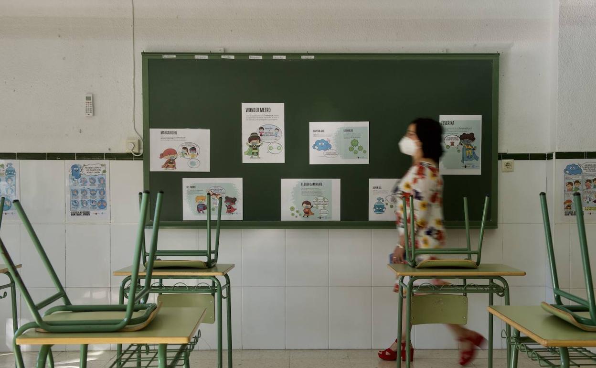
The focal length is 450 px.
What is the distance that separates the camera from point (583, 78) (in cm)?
299

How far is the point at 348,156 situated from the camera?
3.03m

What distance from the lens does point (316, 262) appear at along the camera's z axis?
3.07 meters

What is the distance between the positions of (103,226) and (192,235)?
61 centimetres

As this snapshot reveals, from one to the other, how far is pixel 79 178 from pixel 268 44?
1586 mm

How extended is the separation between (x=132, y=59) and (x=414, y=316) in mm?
2452

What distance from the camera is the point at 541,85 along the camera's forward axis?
120 inches

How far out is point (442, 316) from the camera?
2.46 meters

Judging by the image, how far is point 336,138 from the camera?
3020 mm

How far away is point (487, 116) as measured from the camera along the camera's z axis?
302 centimetres

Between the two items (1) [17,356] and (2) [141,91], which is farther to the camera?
(2) [141,91]

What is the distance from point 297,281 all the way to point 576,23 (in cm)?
257

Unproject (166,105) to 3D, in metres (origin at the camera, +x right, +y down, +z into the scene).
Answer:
(-0.89, -0.53, 3.03)

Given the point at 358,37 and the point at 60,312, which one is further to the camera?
the point at 358,37

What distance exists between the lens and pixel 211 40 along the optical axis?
120 inches

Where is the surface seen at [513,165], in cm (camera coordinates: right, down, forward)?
(148, -13, 305)

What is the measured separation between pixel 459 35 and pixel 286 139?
1.39 m

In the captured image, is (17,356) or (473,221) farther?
(473,221)

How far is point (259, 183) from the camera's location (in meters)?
3.03

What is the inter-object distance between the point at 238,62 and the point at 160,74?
533mm

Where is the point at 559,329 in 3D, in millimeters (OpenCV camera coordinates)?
(761, 422, 1293)
